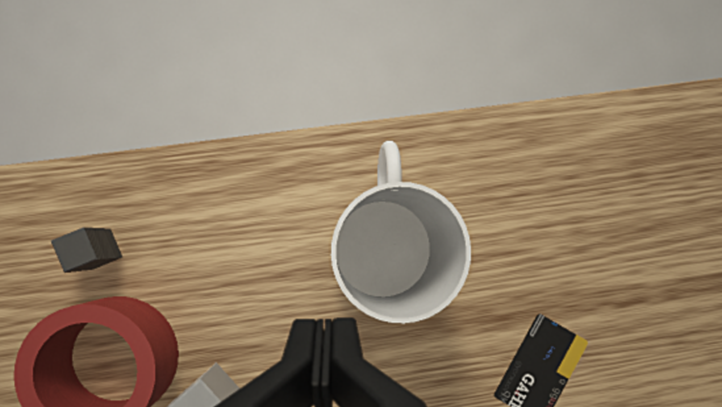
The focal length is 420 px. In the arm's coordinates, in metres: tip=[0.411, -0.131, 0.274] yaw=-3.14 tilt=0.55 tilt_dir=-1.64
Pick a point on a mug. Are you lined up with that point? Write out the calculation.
Mug: pixel (400, 248)
Spot straight below the gripper: (330, 281)
Error right in the picture ≈ 0.063 m
Error up in the picture ≈ 0.028 m
Picture right, in the arm's axes = (cos(yaw), sin(yaw)) = (cos(-3.14), sin(-3.14)) = (-1.000, -0.002)
Picture up, in the arm's axes = (-sin(yaw), cos(yaw)) = (0.002, -1.000)
Move = error right * picture right + error up * picture up = 0.063 * (-1.000, -0.002) + 0.028 * (0.002, -1.000) = (-0.063, -0.028) m
New position = tip + move = (0.411, -0.131) + (-0.063, -0.028) = (0.348, -0.159) m
Length of the move = sqrt((-0.063)^2 + (-0.028)^2) = 0.069 m
Lined up (within 0.02 m)? 0.069 >= 0.02, so no
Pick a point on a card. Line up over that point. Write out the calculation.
Card: pixel (541, 369)
Spot straight below the gripper: (330, 281)
Error right in the picture ≈ 0.189 m
Error up in the picture ≈ -0.085 m
Picture right, in the arm's axes = (cos(yaw), sin(yaw)) = (cos(-3.14), sin(-3.14)) = (-1.000, -0.002)
Picture up, in the arm's axes = (-sin(yaw), cos(yaw)) = (0.002, -1.000)
Move = error right * picture right + error up * picture up = 0.189 * (-1.000, -0.002) + (-0.085) * (0.002, -1.000) = (-0.189, 0.085) m
New position = tip + move = (0.411, -0.131) + (-0.189, 0.085) = (0.222, -0.046) m
Length of the move = sqrt((-0.189)^2 + 0.085^2) = 0.207 m
Lined up before moving (within 0.02 m)? 0.207 >= 0.02, so no
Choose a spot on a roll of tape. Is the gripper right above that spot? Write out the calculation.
Roll of tape: pixel (59, 382)
Spot straight below the gripper: (330, 281)
Error right in the picture ≈ -0.219 m
Error up in the picture ≈ -0.073 m
Picture right, in the arm's axes = (cos(yaw), sin(yaw)) = (cos(-3.14), sin(-3.14)) = (-1.000, -0.002)
Picture up, in the arm's axes = (-sin(yaw), cos(yaw)) = (0.002, -1.000)
Move = error right * picture right + error up * picture up = -0.219 * (-1.000, -0.002) + (-0.073) * (0.002, -1.000) = (0.219, 0.073) m
New position = tip + move = (0.411, -0.131) + (0.219, 0.073) = (0.630, -0.058) m
Length of the move = sqrt(0.219^2 + 0.073^2) = 0.231 m
Lined up (within 0.02 m)? 0.231 >= 0.02, so no
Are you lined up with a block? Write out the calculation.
Block: pixel (195, 406)
Spot straight below the gripper: (330, 281)
Error right in the picture ≈ -0.104 m
Error up in the picture ≈ -0.087 m
Picture right, in the arm's axes = (cos(yaw), sin(yaw)) = (cos(-3.14), sin(-3.14)) = (-1.000, -0.002)
Picture up, in the arm's axes = (-sin(yaw), cos(yaw)) = (0.002, -1.000)
Move = error right * picture right + error up * picture up = -0.104 * (-1.000, -0.002) + (-0.087) * (0.002, -1.000) = (0.104, 0.087) m
New position = tip + move = (0.411, -0.131) + (0.104, 0.087) = (0.515, -0.044) m
Length of the move = sqrt(0.104^2 + 0.087^2) = 0.136 m
Lined up (within 0.02 m)? 0.136 >= 0.02, so no
